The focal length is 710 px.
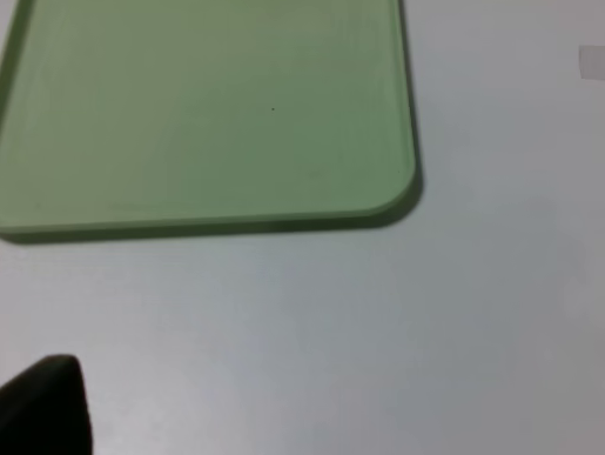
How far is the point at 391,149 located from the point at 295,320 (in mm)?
126

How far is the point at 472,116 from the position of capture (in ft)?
1.48

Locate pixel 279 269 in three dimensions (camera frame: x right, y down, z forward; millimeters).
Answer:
(-13, 24, 406)

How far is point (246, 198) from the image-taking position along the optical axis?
43.0cm

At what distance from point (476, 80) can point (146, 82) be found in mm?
220

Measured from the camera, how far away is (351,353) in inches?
14.61

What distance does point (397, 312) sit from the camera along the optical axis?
1.254 feet

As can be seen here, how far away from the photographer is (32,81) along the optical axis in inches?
19.41

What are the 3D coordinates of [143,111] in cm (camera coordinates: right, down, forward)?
(-10.3, -7.6, 47.1)

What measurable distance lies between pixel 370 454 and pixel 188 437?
8.9 cm

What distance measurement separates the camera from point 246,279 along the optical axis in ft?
1.33

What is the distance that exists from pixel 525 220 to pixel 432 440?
0.14 m

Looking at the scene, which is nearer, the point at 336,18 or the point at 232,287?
the point at 232,287

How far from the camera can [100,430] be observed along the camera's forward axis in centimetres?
36.0

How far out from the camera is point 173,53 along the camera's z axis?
1.621ft

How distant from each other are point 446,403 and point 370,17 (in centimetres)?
27.7

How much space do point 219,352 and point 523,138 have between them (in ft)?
0.74

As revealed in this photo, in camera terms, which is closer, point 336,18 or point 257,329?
point 257,329

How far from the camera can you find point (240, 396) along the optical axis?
14.32 inches

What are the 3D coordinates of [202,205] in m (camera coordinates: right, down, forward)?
(-0.060, -0.013, 0.431)
